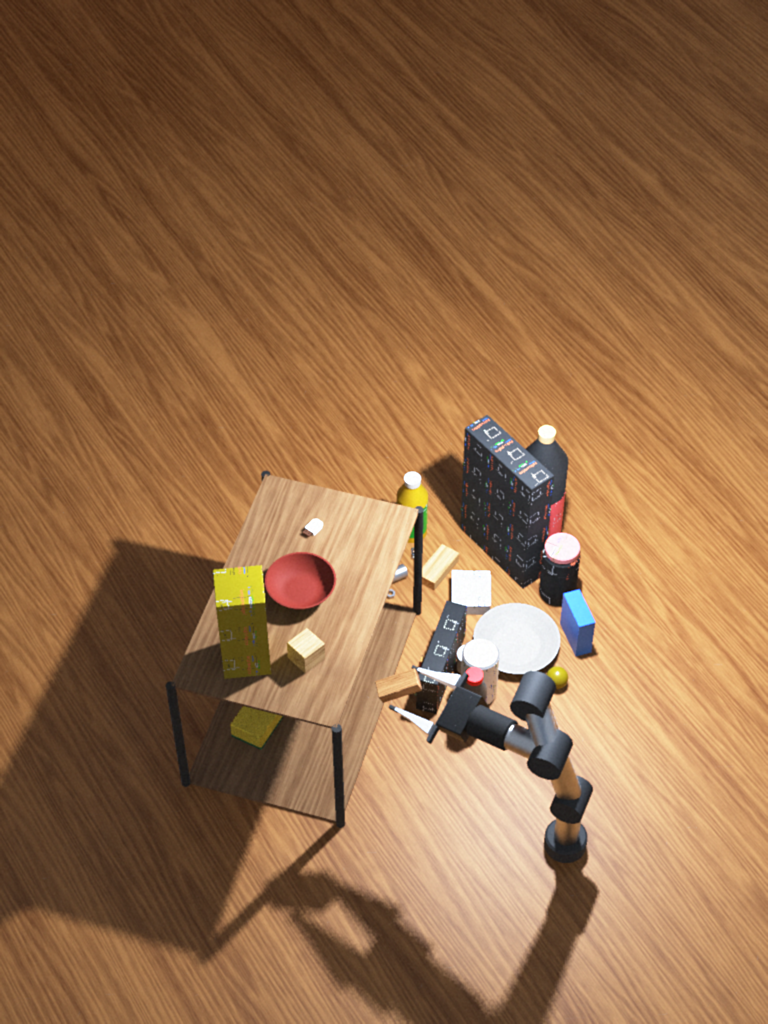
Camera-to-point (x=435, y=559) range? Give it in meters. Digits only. 3.56
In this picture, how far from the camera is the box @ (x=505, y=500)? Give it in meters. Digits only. 3.42
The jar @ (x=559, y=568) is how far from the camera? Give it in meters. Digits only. 3.43
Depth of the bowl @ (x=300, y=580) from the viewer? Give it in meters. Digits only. 3.18
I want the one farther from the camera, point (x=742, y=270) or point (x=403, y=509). point (x=742, y=270)
